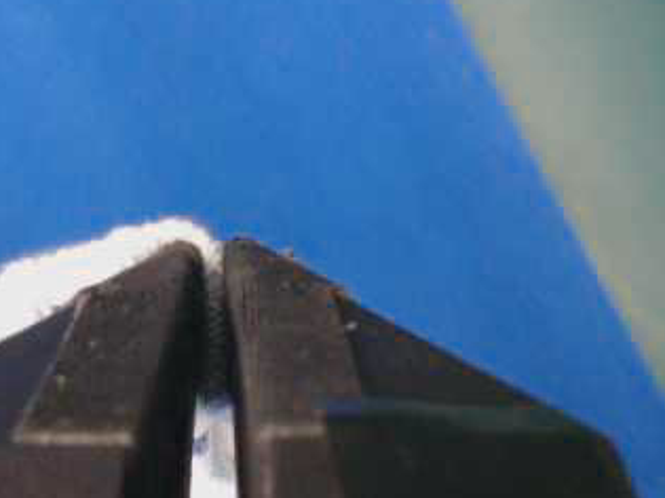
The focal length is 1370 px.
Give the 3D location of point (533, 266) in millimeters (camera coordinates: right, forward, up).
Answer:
(44, 304, -4)

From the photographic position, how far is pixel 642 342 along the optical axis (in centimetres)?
30.2

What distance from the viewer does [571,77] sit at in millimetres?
313

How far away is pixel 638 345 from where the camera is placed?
302 millimetres

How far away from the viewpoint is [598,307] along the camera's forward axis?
0.997ft

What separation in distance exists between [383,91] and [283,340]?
8.21 inches

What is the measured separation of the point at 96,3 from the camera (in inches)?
12.08

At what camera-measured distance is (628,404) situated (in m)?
0.297

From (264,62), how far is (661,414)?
0.378 feet

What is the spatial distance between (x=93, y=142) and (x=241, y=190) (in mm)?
34

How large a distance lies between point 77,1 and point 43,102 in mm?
27

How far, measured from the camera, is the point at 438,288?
298 millimetres

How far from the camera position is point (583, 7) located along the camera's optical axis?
0.314m

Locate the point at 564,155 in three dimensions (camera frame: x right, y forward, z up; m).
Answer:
(0.052, 0.312, 0.021)

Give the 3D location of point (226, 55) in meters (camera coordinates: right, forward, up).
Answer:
(-0.024, 0.308, 0.044)

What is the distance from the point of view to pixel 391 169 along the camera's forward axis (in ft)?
1.004

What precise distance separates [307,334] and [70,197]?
0.187 metres
